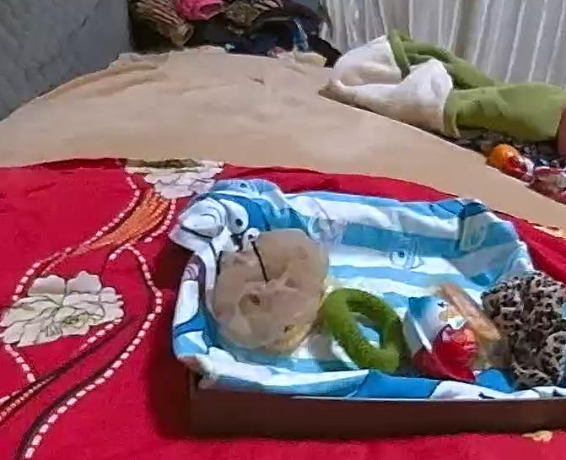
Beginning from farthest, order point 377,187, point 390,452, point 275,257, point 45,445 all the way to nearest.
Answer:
point 377,187
point 275,257
point 390,452
point 45,445

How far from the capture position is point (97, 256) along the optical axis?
1.357 feet

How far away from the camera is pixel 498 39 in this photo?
2.54m

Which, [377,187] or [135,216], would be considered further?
[377,187]

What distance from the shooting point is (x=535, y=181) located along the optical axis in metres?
0.87

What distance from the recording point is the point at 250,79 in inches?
51.29

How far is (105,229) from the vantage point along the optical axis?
47.4 cm

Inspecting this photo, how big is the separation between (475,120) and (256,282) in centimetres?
83.7

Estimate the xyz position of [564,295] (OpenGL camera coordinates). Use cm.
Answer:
(22.7, -4.4, -37.4)

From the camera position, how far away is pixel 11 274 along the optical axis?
1.192ft

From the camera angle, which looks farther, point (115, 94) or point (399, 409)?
point (115, 94)

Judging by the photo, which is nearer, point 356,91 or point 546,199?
point 546,199

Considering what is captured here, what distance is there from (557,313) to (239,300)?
0.820 feet

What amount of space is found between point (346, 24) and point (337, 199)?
2.28 metres

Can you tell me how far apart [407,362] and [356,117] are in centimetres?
78.7

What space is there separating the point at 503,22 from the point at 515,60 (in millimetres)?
226

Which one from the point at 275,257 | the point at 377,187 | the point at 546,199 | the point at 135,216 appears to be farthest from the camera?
the point at 546,199

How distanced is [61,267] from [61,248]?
47 mm

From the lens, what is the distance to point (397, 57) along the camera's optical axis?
1.19m

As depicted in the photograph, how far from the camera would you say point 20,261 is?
1.277ft

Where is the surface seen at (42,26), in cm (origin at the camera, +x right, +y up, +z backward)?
(-53.6, 49.2, -105.3)

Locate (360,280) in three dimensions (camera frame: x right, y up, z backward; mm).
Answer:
(70, -45, -466)

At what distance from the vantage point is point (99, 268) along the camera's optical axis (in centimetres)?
40.4
